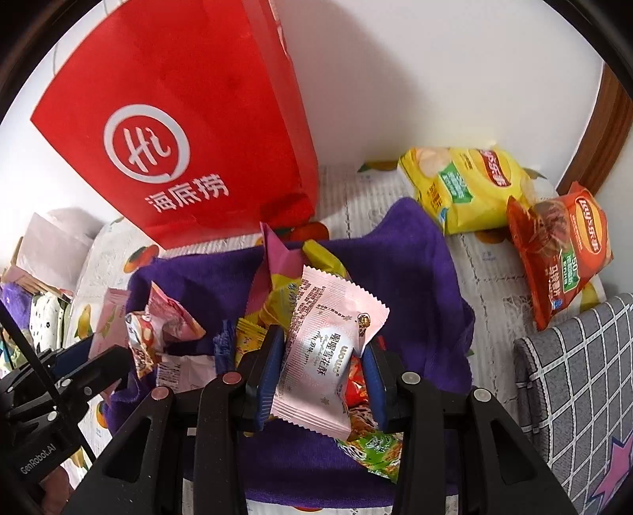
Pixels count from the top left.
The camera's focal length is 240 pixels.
Which is further into the scene, the yellow chip bag at 463,186 or the pale pink snack packet at 328,341?
yellow chip bag
Tell me the distance from the camera to point 300,277. [millimeters] Digits only.
162
Which is nearest the camera out of point 192,410 and point 315,452?
point 192,410
Tell me by how much point 139,241 is farther from the camera than point 505,361. [millimeters] Digits only.
155
please estimate depth for point 260,112
[millimeters] Digits only.
133
What is the depth value of point 475,365 (millimeters)? Digits only.
165
